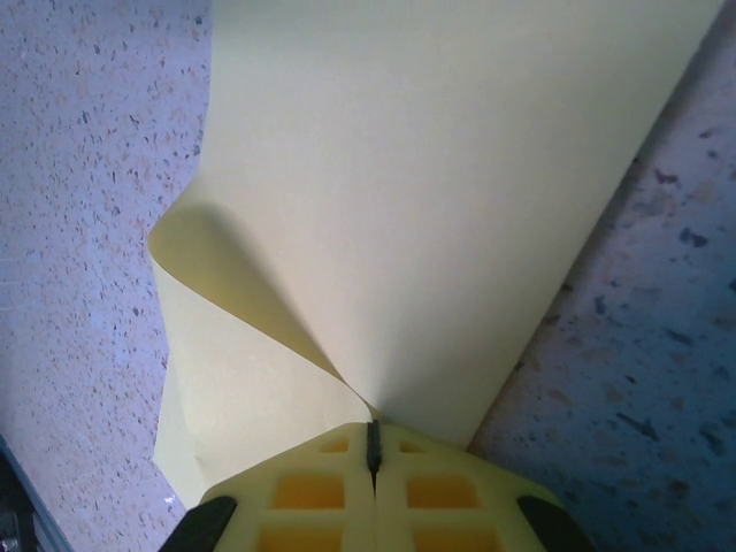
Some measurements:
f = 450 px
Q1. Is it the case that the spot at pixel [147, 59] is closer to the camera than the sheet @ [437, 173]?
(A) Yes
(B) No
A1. (B)

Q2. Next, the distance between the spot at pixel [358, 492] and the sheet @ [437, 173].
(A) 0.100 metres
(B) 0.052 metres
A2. (B)

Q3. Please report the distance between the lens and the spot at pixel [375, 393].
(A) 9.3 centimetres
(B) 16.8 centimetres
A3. (A)

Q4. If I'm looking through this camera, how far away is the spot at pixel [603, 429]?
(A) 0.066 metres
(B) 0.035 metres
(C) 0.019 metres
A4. (A)

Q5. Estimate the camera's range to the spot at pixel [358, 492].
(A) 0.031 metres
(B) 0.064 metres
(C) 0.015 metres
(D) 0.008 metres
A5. (B)

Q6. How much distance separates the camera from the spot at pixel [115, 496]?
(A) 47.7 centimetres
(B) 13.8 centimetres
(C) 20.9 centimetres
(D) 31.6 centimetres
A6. (C)

